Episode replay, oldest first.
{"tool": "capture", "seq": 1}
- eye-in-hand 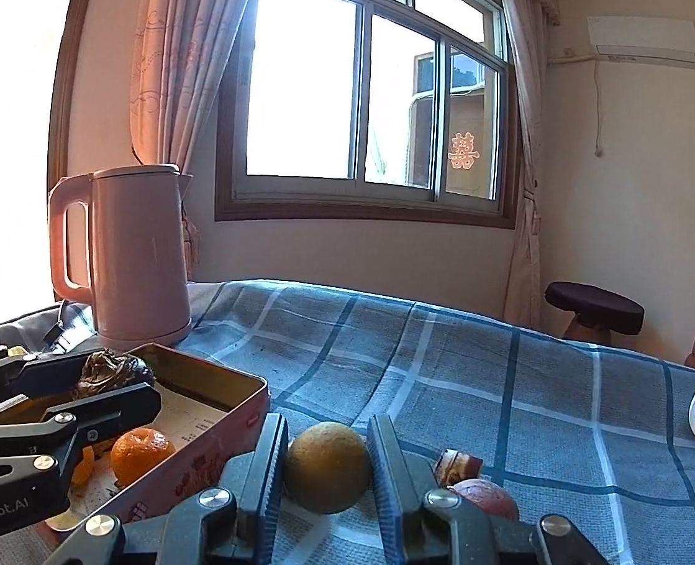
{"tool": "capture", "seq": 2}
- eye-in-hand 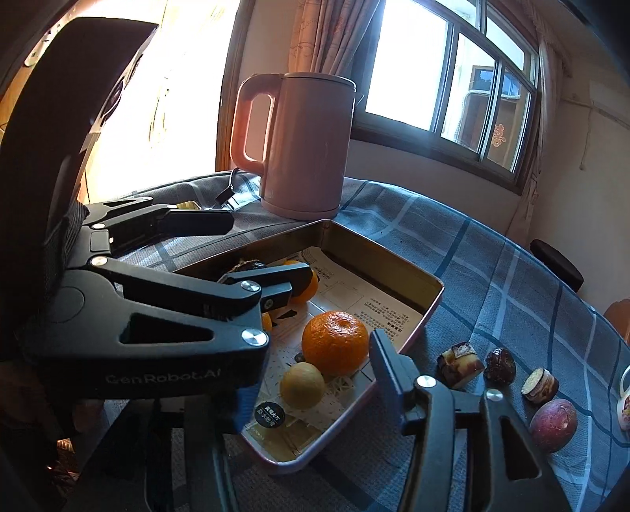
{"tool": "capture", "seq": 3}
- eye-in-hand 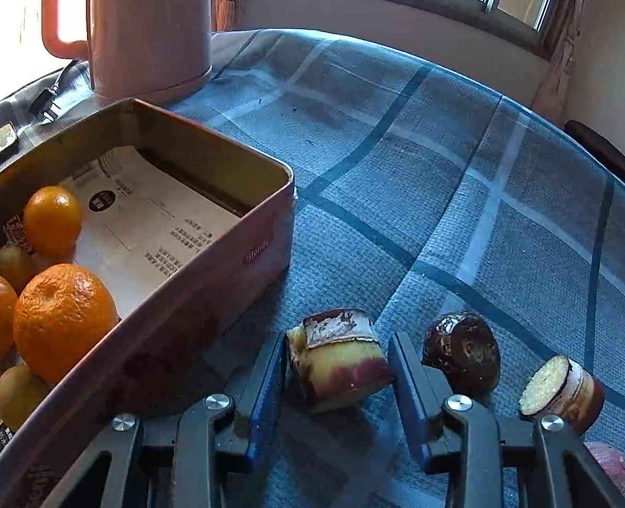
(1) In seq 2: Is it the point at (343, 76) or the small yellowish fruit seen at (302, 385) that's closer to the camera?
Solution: Closer: the small yellowish fruit seen at (302, 385)
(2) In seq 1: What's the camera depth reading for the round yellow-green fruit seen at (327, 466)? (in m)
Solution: About 0.093 meters.
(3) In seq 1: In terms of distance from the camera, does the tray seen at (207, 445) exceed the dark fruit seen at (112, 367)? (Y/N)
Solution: Y
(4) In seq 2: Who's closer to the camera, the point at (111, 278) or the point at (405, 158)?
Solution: The point at (111, 278).
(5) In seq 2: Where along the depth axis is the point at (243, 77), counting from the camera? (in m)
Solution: Somewhere near 0.716 meters.
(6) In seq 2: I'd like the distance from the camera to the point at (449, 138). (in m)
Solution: Roughly 1.224 meters.
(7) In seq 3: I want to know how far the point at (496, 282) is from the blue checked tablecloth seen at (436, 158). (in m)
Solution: ~0.105 meters
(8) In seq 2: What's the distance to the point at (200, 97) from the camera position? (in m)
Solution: 0.741 meters from the camera.
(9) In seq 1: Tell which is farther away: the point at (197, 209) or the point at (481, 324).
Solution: The point at (197, 209), I'd say.
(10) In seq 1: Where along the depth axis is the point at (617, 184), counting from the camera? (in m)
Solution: It's roughly 1.895 meters from the lens.
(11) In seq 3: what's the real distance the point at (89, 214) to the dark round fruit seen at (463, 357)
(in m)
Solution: Straight line: 0.207 meters.
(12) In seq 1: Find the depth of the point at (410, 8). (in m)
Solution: I'd say 1.488 meters.
